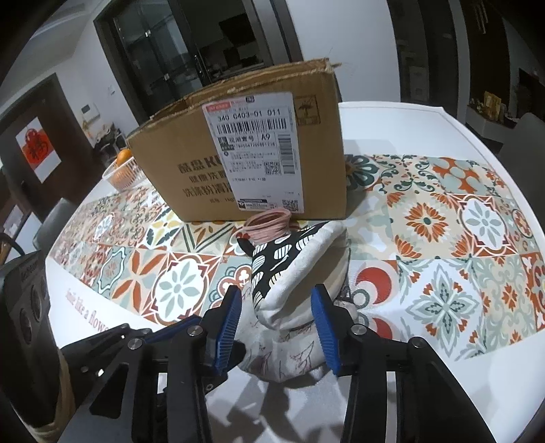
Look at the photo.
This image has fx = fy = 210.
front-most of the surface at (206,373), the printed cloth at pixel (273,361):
The surface at (206,373).
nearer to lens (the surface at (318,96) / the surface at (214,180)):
The surface at (318,96).
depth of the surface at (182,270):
23.3 centimeters.
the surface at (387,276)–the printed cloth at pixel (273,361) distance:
11.9 centimeters.
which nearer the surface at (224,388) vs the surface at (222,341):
The surface at (222,341).
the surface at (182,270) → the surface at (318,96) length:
22.7 centimeters.
